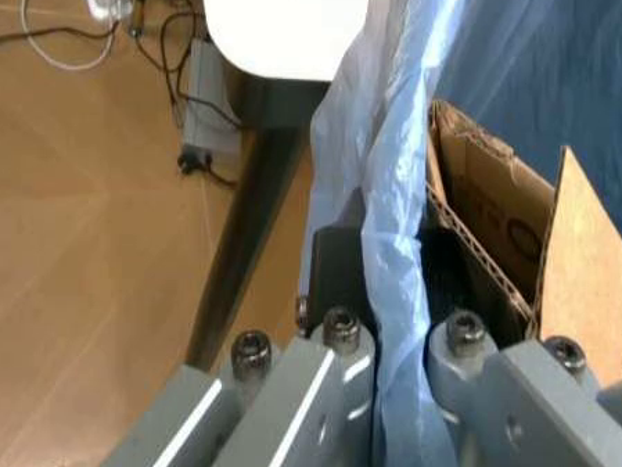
* **range to the point at (265, 286):** 1018mm.
* **line length the point at (265, 286) to the point at (155, 27):** 597mm.
* **estimated 3D distance, the point at (128, 215) to the point at (187, 293):** 179mm.
* **direct distance the point at (135, 365)–the point at (279, 6):** 782mm.
* **the point at (187, 293) distance from lens:** 960mm.
